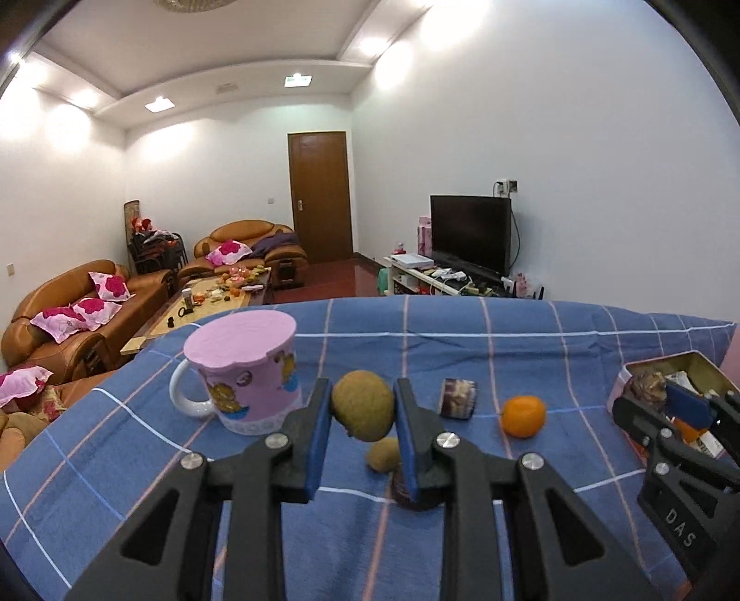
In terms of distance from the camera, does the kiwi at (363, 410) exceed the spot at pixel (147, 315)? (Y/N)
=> N
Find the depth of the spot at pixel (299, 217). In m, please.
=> The spot at pixel (299, 217) sits about 4.036m away.
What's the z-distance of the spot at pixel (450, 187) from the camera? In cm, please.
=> Maybe 197.0cm.
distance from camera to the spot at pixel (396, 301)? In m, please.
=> The depth is 0.329m.
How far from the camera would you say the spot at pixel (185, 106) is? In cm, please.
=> The depth is 268.9cm.
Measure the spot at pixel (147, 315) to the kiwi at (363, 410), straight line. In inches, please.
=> Approximately 108.9in.
